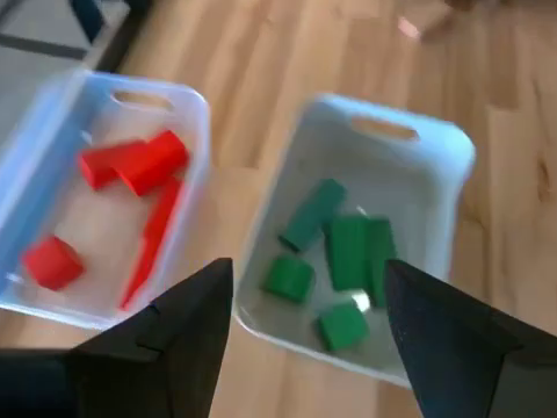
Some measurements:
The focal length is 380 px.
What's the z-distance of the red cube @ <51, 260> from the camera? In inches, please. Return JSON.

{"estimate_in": 11.6}

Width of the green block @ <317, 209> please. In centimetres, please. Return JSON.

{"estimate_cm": 2.5}

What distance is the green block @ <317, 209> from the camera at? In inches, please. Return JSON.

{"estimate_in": 13.1}

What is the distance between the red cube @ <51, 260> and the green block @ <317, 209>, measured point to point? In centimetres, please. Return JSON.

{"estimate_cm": 22.1}

